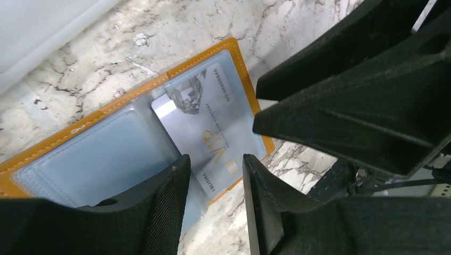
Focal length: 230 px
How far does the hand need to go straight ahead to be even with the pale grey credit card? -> About 26 mm
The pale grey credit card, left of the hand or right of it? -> Left
